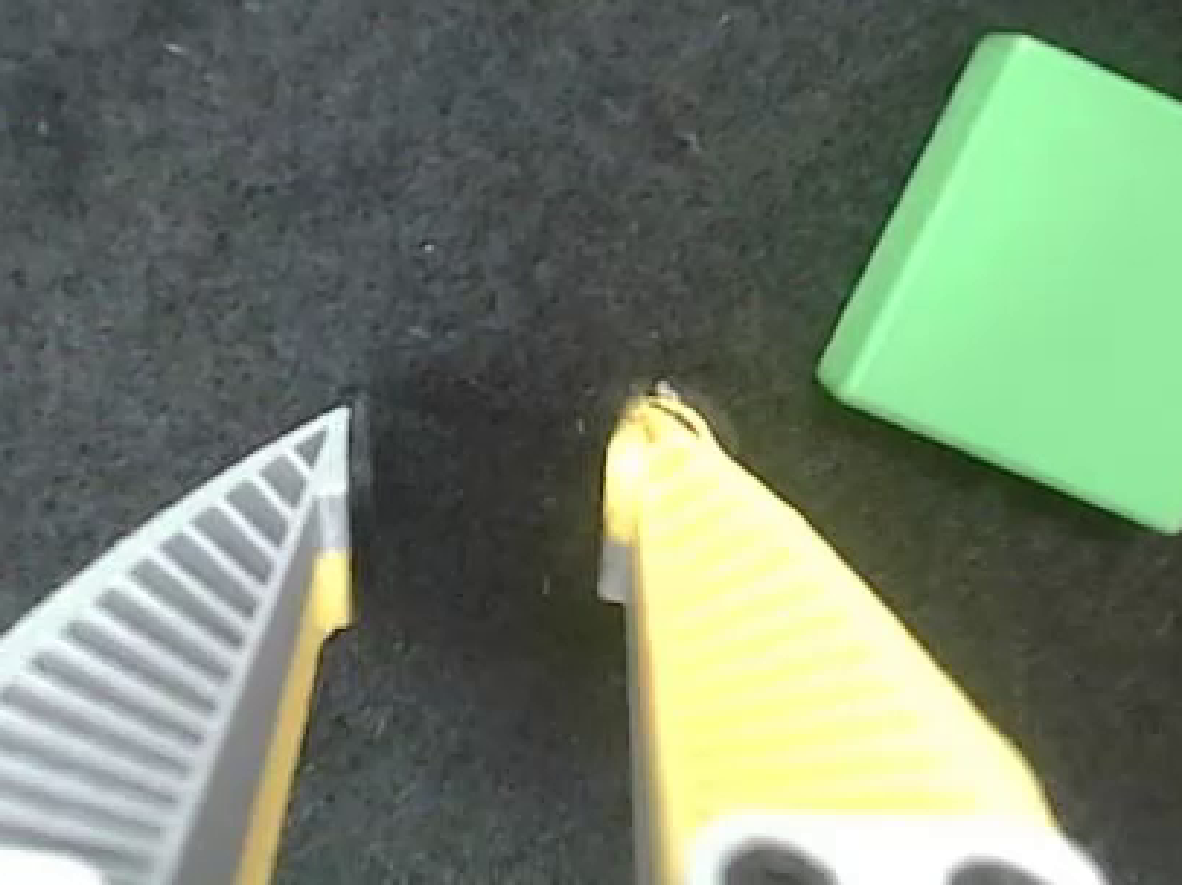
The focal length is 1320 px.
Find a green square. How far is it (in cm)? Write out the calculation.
Pixel: (1090, 283)
Edges: (1009, 469), (1176, 100)
Size in pixels = √((1176 - 1009)² + (469 - 100)²) = 405 px
Actual size ≈ 3.8 cm
Distance from the camera = focal length · actual size / size in pixels = 1320 · 3.8 / 405 = 12.4 cm
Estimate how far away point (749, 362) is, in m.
0.14
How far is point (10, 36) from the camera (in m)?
0.14
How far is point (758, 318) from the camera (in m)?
0.14
